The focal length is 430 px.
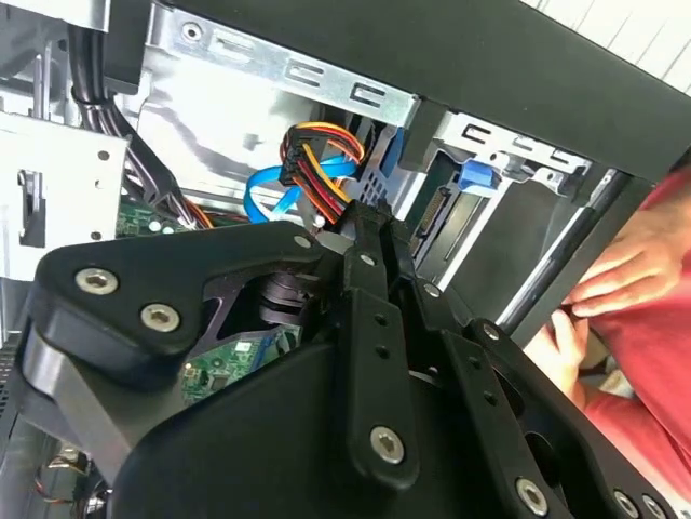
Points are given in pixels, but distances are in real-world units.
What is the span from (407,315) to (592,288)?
40.9 centimetres

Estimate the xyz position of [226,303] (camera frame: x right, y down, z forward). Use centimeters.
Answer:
(-2.7, 1.0, 9.8)

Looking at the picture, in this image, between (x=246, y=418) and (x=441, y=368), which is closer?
(x=246, y=418)

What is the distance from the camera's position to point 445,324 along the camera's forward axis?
0.112 meters

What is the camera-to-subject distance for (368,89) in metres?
0.137

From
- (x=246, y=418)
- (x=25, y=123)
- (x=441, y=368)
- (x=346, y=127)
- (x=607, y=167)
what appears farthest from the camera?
(x=346, y=127)

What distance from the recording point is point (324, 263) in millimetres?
117

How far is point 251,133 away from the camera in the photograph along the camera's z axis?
307 millimetres

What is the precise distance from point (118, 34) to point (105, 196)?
5.2 centimetres

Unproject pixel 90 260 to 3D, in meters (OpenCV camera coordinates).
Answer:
(-0.043, 0.000, 0.073)

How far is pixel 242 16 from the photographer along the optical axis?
115 mm

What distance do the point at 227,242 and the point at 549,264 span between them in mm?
180

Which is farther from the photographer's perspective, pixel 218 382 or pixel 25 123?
pixel 218 382

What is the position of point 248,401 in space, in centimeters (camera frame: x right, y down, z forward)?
(-1.5, 2.3, 6.8)

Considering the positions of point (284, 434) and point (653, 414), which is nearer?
point (284, 434)

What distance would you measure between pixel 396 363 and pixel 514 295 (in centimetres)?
17.0

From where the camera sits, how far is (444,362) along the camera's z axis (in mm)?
94

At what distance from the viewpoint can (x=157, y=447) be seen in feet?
0.181

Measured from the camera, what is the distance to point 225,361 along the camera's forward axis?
41.3 cm

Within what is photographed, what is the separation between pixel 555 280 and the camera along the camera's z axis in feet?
0.717

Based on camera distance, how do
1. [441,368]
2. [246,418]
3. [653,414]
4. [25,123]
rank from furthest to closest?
[653,414] → [25,123] → [441,368] → [246,418]

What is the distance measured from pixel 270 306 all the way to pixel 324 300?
0.015 m

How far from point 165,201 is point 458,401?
20.3cm
